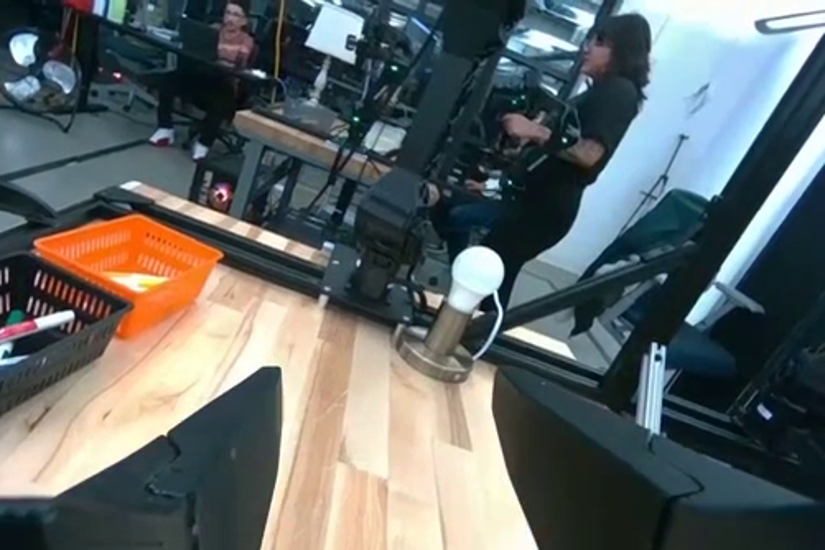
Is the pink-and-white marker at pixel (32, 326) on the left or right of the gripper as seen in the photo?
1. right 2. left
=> 2
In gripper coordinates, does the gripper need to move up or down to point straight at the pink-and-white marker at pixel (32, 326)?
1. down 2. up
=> 1
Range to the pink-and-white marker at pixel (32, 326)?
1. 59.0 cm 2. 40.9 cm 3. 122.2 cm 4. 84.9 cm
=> 2
